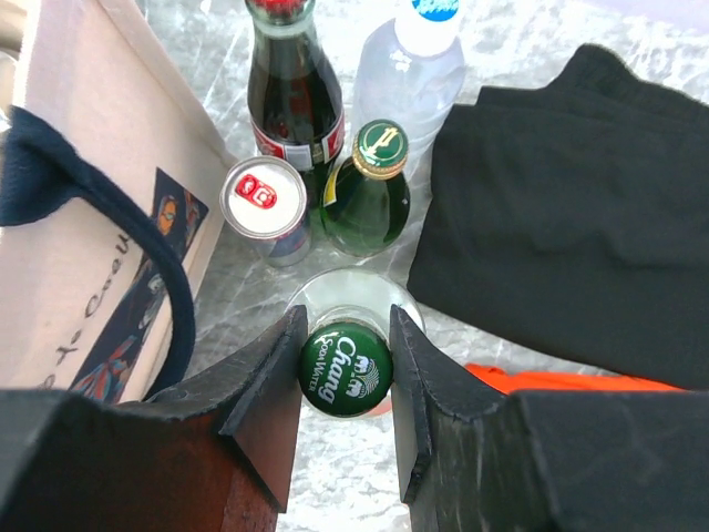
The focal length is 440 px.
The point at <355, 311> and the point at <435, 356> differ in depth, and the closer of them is the point at <435, 356>.
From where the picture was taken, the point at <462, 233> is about 38.0 cm away.
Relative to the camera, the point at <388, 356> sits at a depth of 12.6 cm.
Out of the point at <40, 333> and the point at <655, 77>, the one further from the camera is the point at <655, 77>.
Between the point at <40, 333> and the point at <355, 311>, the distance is 11.7 cm.
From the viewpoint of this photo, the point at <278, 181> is 26.3 cm away.
